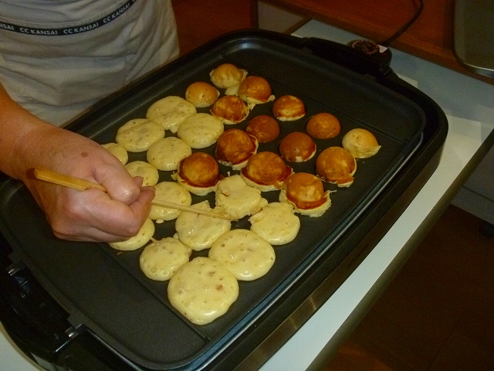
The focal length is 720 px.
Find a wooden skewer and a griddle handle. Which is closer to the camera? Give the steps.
Wooden skewer: at (88, 184), depth ≈ 58.3 cm
Griddle handle: at (347, 57), depth ≈ 81.3 cm
Depths: 58.3 < 81.3
Answer: wooden skewer
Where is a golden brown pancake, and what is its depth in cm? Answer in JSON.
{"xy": [265, 171], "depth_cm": 73.1}
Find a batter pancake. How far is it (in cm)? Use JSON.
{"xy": [202, 290], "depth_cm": 64.8}
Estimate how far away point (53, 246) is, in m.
0.69
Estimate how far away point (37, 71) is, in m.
0.80
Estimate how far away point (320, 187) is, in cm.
71.4
